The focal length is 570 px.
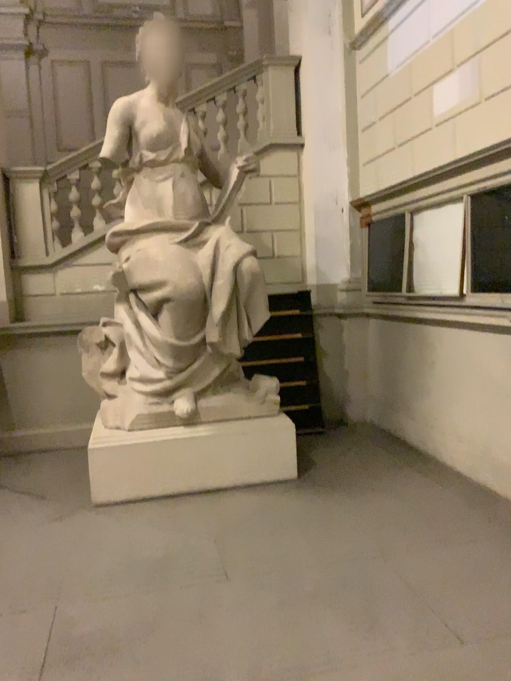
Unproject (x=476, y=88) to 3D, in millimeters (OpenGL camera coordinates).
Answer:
(1544, 1707, -3945)

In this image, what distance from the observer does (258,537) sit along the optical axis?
360 centimetres

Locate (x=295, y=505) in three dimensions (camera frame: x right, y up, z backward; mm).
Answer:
(296, -1244, -4090)

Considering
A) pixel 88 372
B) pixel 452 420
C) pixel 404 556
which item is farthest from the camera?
pixel 88 372

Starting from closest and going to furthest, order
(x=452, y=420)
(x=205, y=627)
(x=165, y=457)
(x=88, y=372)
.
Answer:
(x=205, y=627) < (x=165, y=457) < (x=452, y=420) < (x=88, y=372)

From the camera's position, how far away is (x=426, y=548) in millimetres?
3348

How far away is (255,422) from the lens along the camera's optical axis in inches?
176

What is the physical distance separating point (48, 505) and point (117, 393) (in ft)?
3.21

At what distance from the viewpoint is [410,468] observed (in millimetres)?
4789

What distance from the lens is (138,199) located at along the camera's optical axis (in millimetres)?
4457

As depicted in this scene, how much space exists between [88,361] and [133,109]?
2106mm

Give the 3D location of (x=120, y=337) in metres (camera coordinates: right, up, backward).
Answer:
(-1.10, -0.04, -4.62)

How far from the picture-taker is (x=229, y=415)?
4473 mm

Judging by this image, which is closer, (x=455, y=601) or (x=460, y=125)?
(x=455, y=601)

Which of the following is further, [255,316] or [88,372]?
[88,372]

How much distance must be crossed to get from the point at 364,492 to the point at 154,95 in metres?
3.48

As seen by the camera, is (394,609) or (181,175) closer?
(394,609)

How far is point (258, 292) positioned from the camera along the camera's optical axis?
4.23 m

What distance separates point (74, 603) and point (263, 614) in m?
0.99

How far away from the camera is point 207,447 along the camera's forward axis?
433 centimetres

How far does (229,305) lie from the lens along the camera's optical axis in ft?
13.7

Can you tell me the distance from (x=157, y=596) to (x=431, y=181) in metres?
3.59

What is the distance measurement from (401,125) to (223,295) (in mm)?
2344
